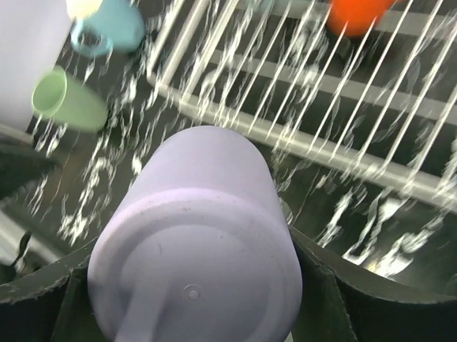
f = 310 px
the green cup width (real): 7.1 centimeters
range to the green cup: 47.8 centimeters
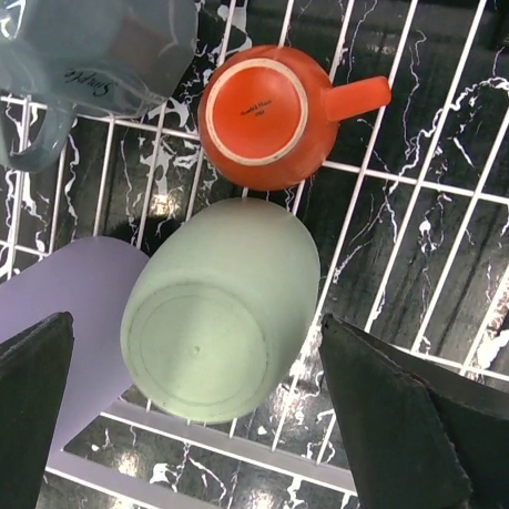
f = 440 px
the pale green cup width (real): 5.8 centimeters
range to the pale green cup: 12.8 centimeters
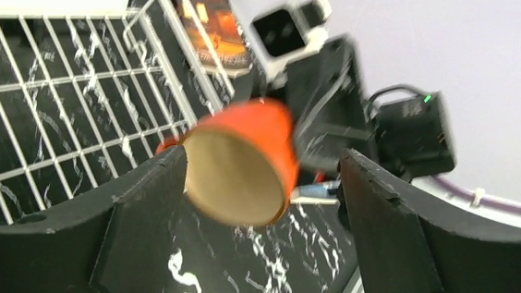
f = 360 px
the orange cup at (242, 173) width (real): 6.6 centimeters
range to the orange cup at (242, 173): 18.5 centimeters
